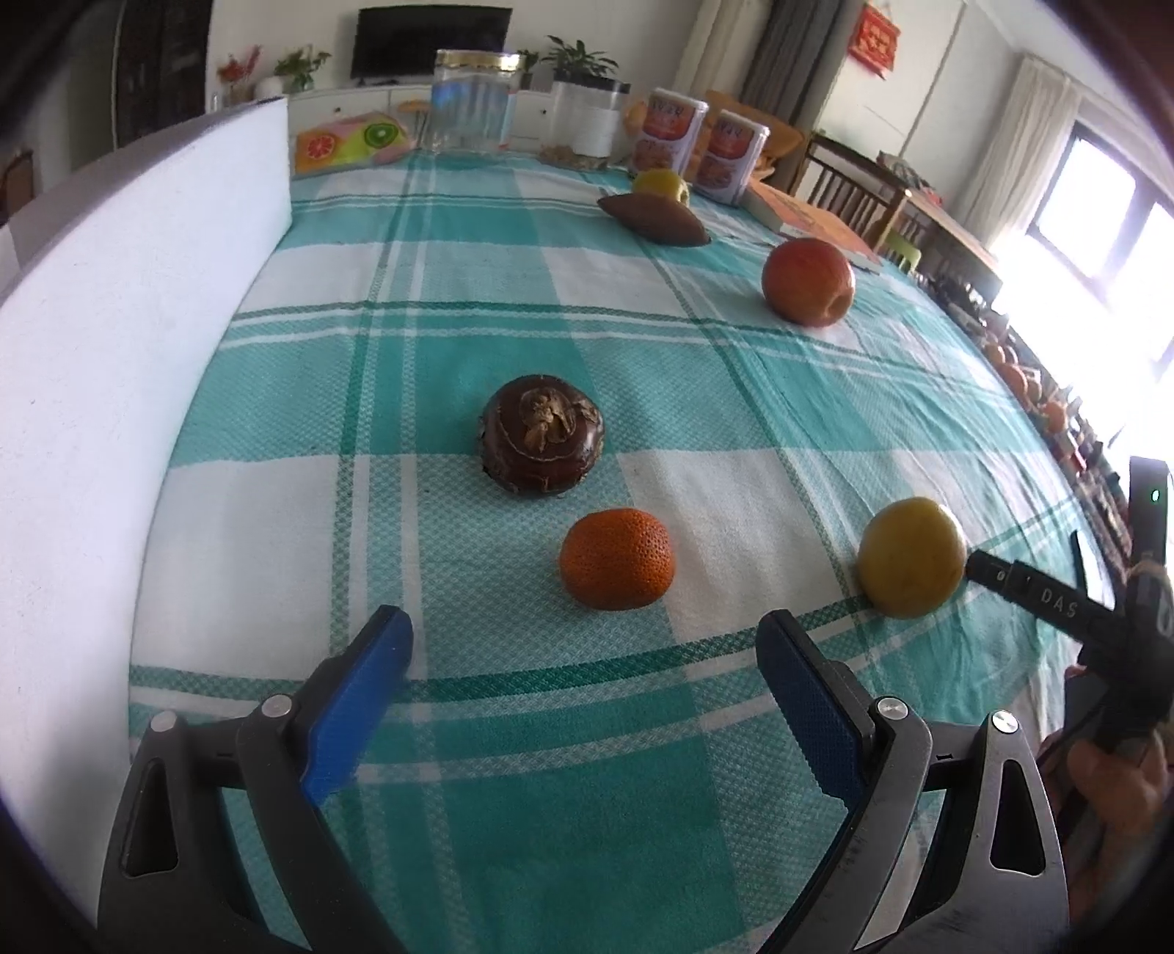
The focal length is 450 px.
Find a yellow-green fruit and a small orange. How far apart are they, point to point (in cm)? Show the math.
Yellow-green fruit: pixel (910, 561), depth ≈ 13.2 cm
Small orange: pixel (617, 561), depth ≈ 11.4 cm
Gap in the image plane ≈ 11.2 cm
Depth gap = 13.2 − 11.4 = 1.8 cm
Distance = √(gap in the image plane² + depth gap²) = √(11.2² + 1.8²) = 11.3 cm
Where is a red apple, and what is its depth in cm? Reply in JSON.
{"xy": [808, 282], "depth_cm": 24.8}
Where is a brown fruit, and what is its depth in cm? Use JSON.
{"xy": [654, 216], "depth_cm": 29.3}
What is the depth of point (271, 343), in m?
0.164
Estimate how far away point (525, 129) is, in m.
0.393
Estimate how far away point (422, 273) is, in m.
0.216
